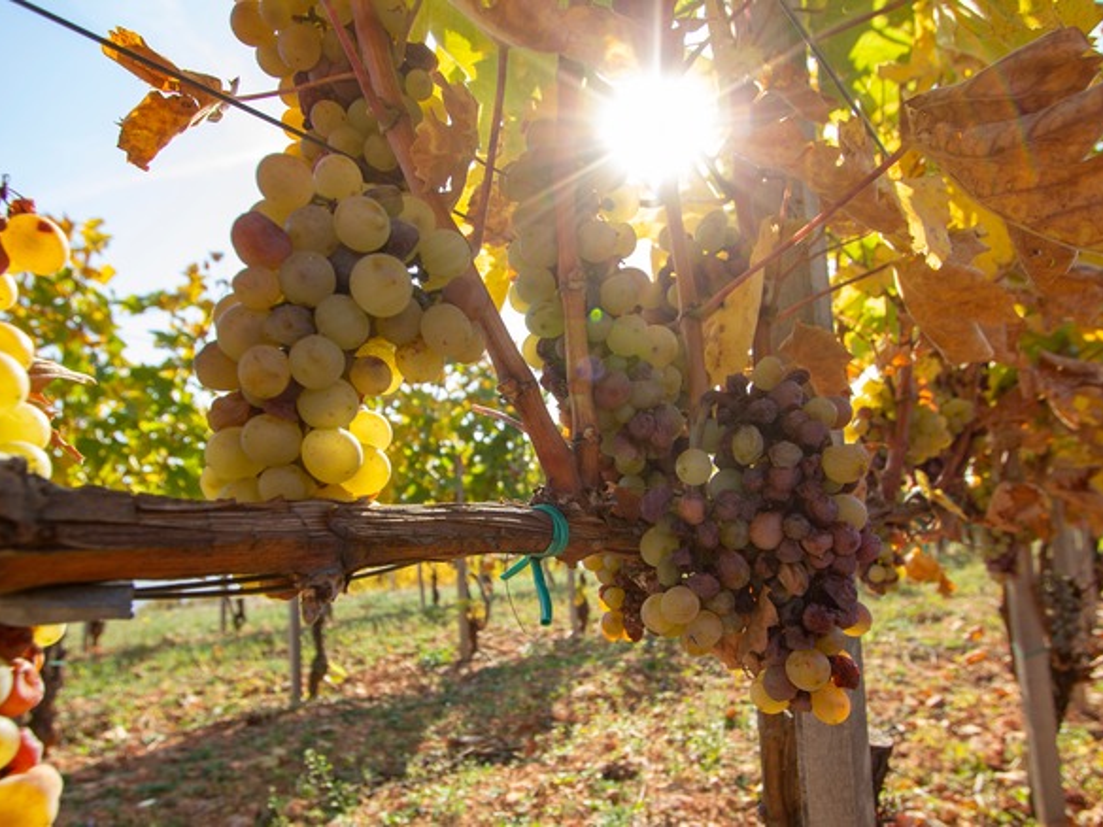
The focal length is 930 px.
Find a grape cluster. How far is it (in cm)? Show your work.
Position in the image: (758, 546)
Endpoints: (754, 701), (769, 357)
Span in the image = √((769 − 754)² + (701 − 357)²) = 344 px
True span ≈ 12.6 cm
Depth = focal length × true span ÷ span in the image = 930 × 12.6 ÷ 344 = 34.1 cm
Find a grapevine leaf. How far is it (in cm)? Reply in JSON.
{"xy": [1051, 157], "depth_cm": 27.5}
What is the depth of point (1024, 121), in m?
0.28
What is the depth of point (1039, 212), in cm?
28.8
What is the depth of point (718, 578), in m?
0.34
